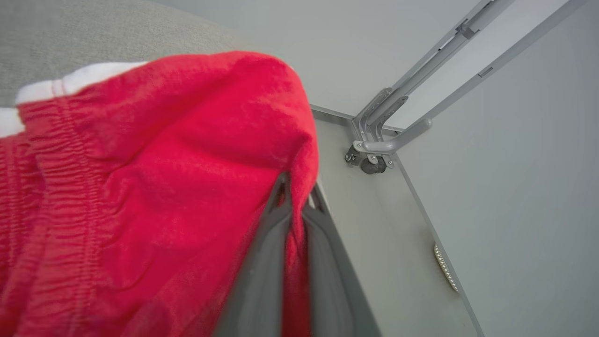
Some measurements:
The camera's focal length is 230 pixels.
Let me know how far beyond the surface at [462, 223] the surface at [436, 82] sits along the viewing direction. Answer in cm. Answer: Roughly 14.9 cm.
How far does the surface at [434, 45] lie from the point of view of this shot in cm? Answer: Close to 65.6 cm.
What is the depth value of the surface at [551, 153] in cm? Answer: It's 45.6 cm away.
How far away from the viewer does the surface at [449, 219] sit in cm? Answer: I'd say 62.6 cm.
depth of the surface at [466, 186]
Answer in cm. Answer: Its depth is about 60.3 cm.
